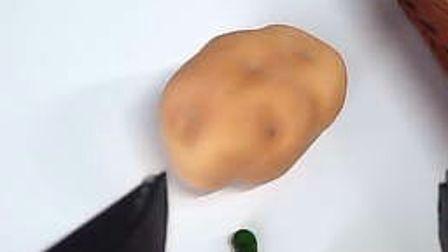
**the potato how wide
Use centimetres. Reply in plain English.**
About 6.4 cm across.

